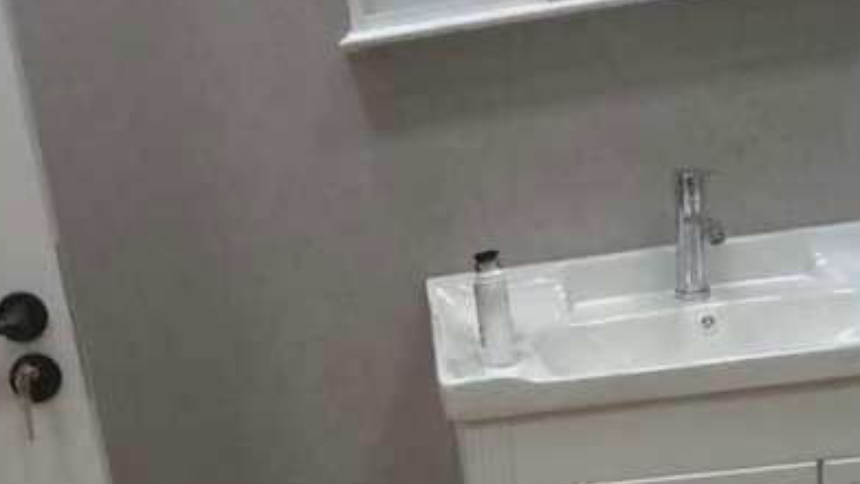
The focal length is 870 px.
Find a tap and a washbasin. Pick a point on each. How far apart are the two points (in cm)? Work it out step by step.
Tap: pixel (698, 229), depth ≈ 126.5 cm
Washbasin: pixel (799, 311), depth ≈ 124.3 cm
Difference across the image ≈ 18.3 cm
Depth difference = 126.5 - 124.3 = 2.2 cm
Total distance = sqrt(difference across the image^2 + depth difference^2) = sqrt(18.3^2 + 2.2^2) = 18.4 cm
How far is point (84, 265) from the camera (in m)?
1.410
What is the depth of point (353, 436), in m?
1.488
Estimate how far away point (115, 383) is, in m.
1.499
